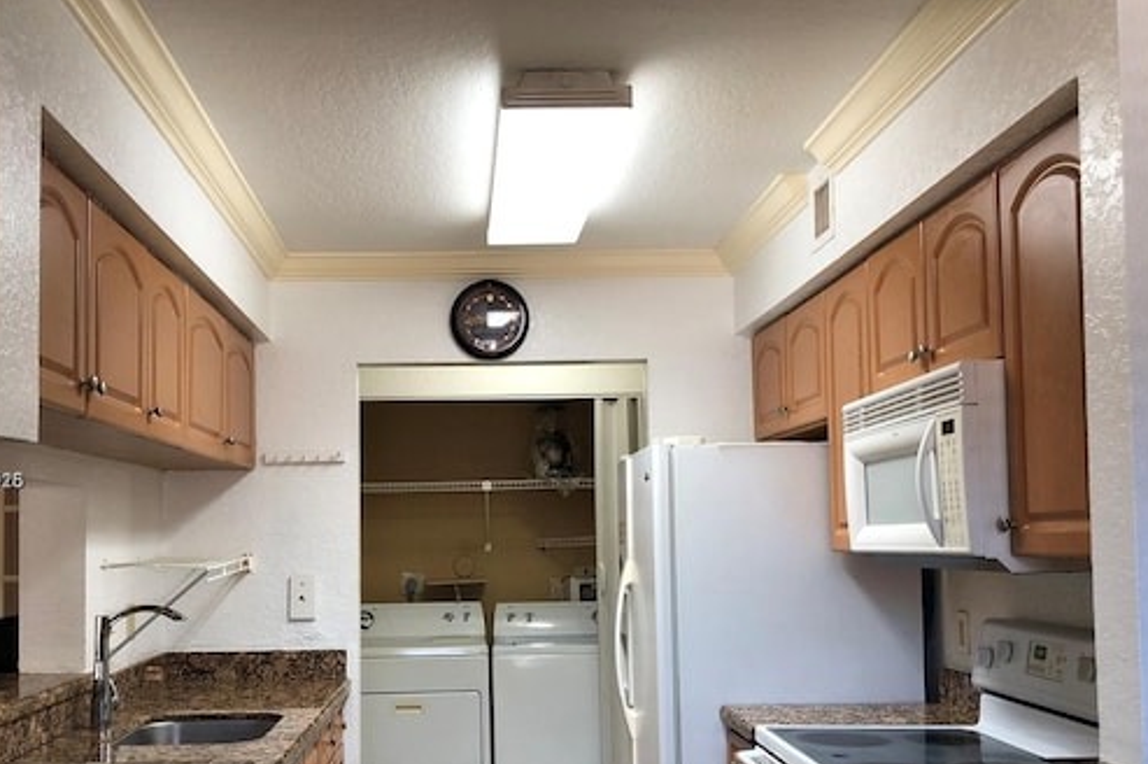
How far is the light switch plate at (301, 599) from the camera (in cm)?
312.9
